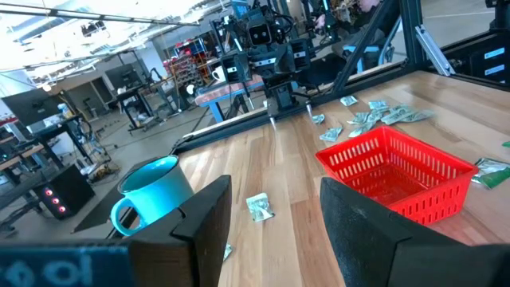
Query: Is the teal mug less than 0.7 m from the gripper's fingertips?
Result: Yes
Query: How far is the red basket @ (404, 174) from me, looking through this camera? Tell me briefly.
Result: Maybe 0.343 m.
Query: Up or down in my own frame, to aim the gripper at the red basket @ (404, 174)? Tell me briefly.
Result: It's down in the gripper's frame.
